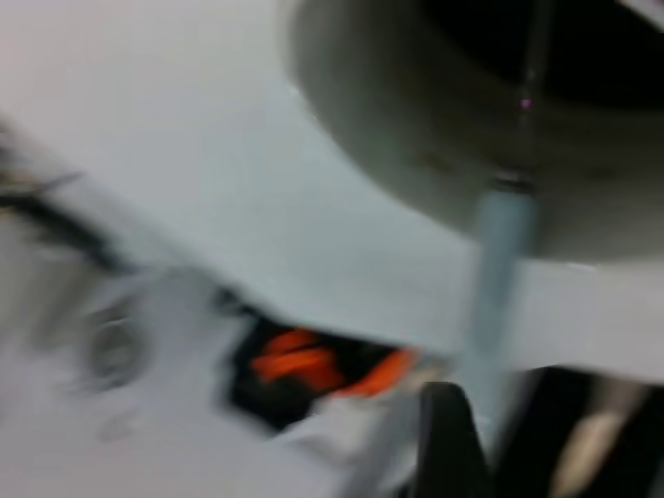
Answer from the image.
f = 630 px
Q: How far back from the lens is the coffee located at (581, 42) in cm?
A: ~19.9cm
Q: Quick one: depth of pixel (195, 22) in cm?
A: ~30.4cm
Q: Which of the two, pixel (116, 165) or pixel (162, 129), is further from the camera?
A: pixel (116, 165)
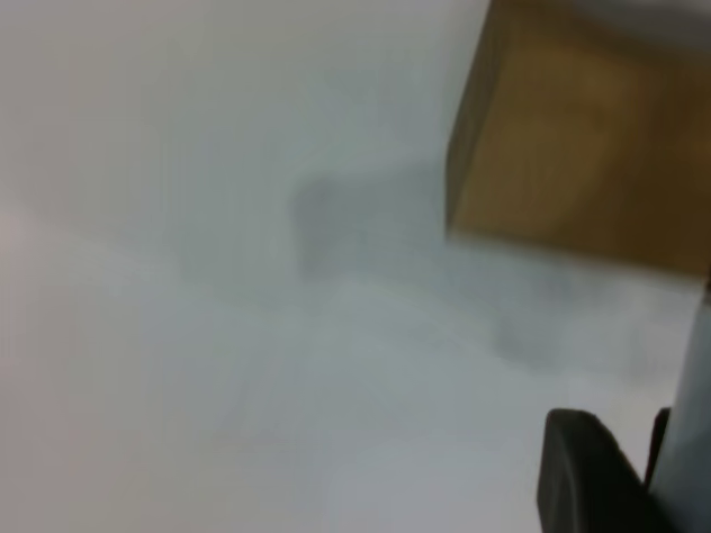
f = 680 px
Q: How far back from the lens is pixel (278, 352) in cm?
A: ~17.5cm
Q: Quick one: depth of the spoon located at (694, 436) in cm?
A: ~11.2cm
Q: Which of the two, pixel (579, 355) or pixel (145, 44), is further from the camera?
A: pixel (579, 355)
